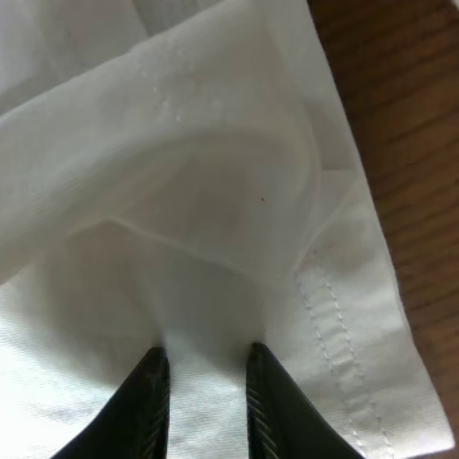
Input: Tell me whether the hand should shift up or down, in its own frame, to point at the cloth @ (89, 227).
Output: up
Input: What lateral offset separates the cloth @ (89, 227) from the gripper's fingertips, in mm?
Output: left 24
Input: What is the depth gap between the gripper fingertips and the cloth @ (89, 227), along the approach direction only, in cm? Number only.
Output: 0.6
